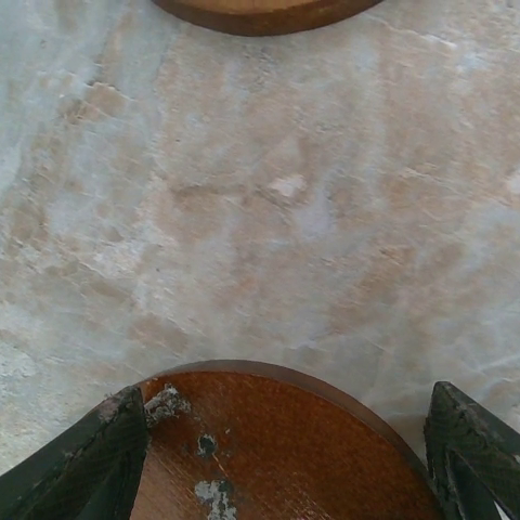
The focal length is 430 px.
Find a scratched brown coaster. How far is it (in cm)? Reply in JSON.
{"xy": [256, 441], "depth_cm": 9.2}
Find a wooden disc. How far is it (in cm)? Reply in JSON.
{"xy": [234, 16], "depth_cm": 9.8}
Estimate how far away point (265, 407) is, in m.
0.09
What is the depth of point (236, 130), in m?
0.11
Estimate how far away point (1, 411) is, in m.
0.12
